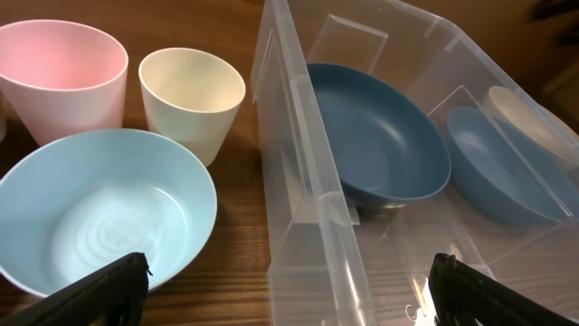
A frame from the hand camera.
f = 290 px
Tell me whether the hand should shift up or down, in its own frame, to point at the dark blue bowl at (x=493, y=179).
down
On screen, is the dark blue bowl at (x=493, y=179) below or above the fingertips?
above
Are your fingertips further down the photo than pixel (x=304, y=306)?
no
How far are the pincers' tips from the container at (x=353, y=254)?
around 24 mm
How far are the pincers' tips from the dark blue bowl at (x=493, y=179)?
around 314 mm
